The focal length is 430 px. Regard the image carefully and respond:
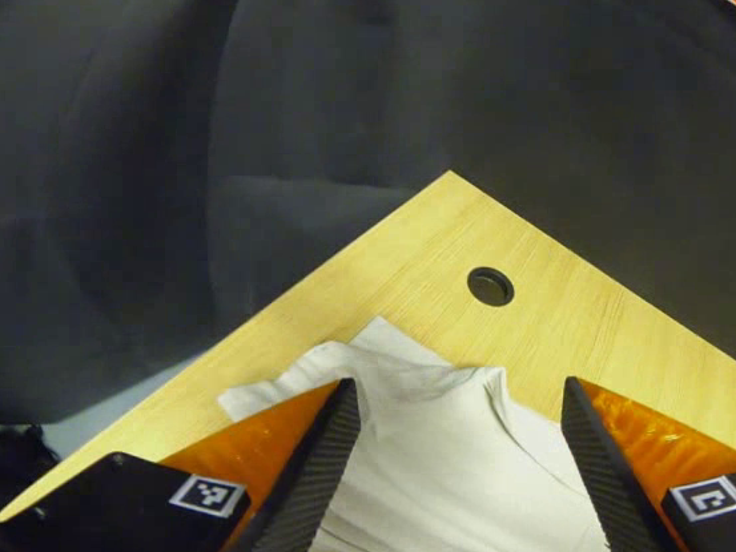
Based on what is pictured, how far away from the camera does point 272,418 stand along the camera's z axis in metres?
0.127

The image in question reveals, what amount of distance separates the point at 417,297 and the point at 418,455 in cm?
18.2

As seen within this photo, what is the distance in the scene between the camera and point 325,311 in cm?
40.8

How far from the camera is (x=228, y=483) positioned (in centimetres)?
8.8

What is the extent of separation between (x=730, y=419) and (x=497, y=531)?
360 millimetres

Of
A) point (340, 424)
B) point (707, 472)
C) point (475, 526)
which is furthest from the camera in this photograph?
point (475, 526)

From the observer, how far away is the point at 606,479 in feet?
0.298

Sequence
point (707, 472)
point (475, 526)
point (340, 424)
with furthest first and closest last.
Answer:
1. point (475, 526)
2. point (340, 424)
3. point (707, 472)

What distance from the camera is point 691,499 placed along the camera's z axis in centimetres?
5.9

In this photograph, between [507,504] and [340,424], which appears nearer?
[340,424]

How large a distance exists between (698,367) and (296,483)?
545 mm

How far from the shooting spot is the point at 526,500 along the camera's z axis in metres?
0.317

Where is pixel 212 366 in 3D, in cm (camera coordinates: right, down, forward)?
(-13.8, 9.2, 35.0)

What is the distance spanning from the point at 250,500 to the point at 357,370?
29.3 cm

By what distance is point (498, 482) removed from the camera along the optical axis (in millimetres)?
327

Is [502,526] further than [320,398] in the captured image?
Yes

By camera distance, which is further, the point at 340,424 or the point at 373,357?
the point at 373,357

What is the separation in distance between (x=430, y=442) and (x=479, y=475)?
0.056 metres

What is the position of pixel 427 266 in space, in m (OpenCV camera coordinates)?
(0.065, -0.011, 0.459)

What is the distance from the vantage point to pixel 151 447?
0.293m

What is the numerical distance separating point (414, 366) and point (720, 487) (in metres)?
0.334

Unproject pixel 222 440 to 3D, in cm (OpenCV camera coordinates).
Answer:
(-4.5, 5.6, 11.3)

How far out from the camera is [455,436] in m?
0.351
